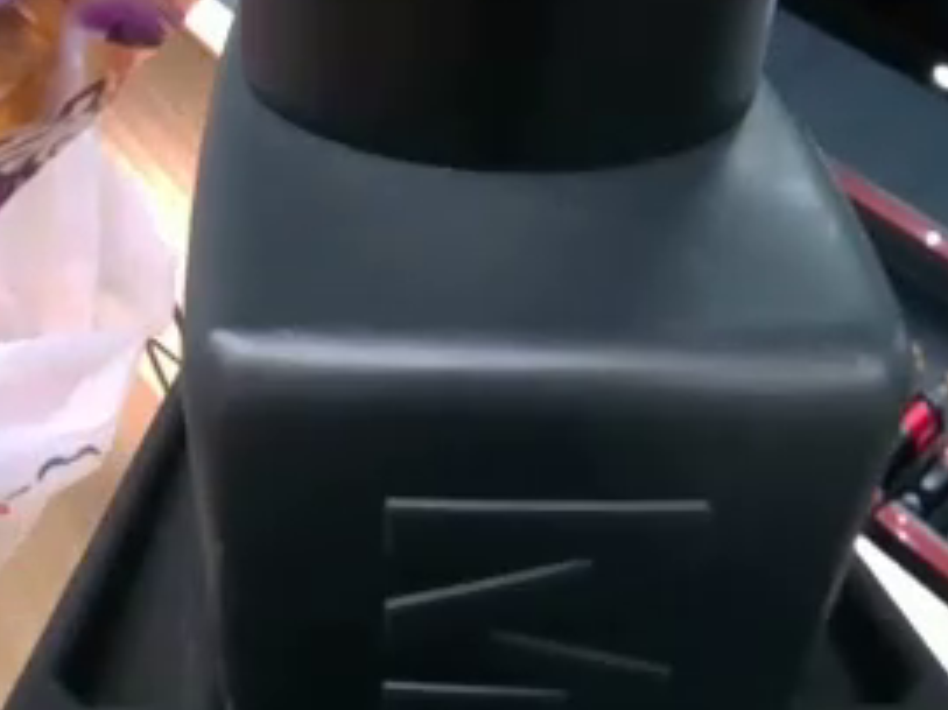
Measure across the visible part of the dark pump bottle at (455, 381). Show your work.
True size ≈ 3.4 cm
Opposite edges: (183, 381), (904, 381)
Size in the image = 904 - 183 = 721 px
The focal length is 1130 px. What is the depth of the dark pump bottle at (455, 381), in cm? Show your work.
Depth = focal length · true size / size in the image = 1130 · 3.4 / 721 = 5.3 cm
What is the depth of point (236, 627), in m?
0.06
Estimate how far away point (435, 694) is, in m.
0.07
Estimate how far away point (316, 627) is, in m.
0.06
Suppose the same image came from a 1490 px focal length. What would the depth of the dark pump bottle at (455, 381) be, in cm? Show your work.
Depth = focal length · true size / size in the image = 1490 · 3.4 / 721 = 7.0 cm
